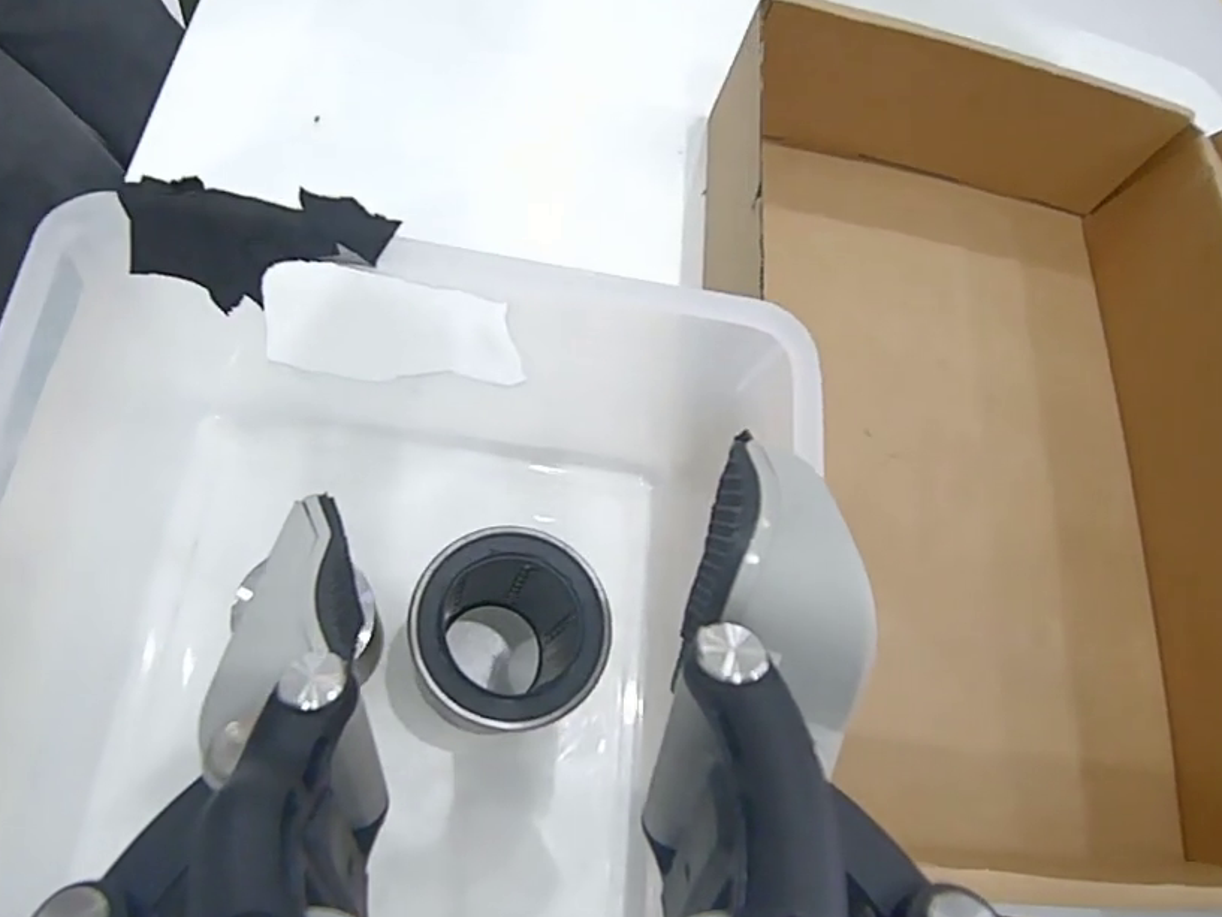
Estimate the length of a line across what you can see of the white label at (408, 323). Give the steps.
Actual span: about 7.1 cm
Edges: (265, 321), (508, 326)
Apparent span = sqrt((508 - 265)^2 + (326 - 321)^2) = 243 px
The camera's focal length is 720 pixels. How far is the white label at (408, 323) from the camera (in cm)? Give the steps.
Depth = focal length * actual span / apparent span = 720 * 7.1 / 243 = 21.0 cm
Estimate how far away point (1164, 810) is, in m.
0.257
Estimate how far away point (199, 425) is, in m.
0.255
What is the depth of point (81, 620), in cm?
22.1
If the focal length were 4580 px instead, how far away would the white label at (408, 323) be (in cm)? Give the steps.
Depth = focal length * actual span / apparent span = 4580 * 7.1 / 243 = 133.8 cm
